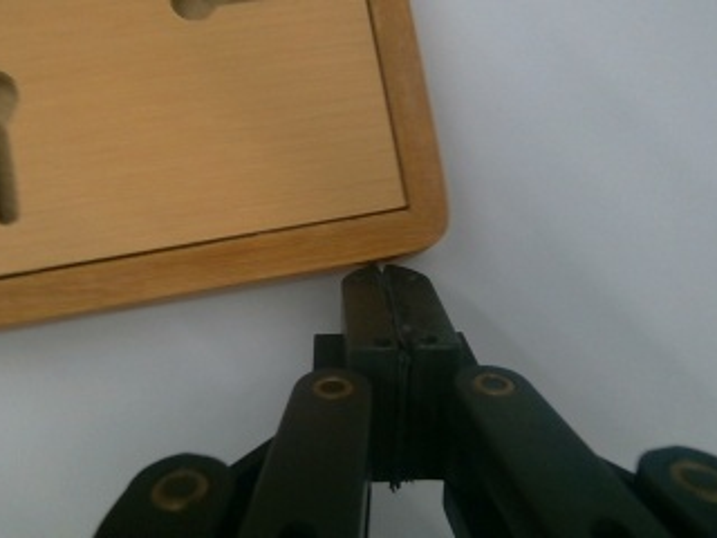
range the spot at (45, 321) to the spot at (317, 187) (cm)	8.1
camera range to the spot at (395, 70) (cm)	13.3
range the spot at (395, 70) to the spot at (343, 256) (cm)	5.3
sensor-to-spot at (317, 187) distance (cm)	12.8
the spot at (350, 191) z distance from camera (cm)	12.9
range the spot at (146, 337) to the spot at (283, 393) (cm)	4.0
camera depth of the spot at (283, 393) (cm)	13.3
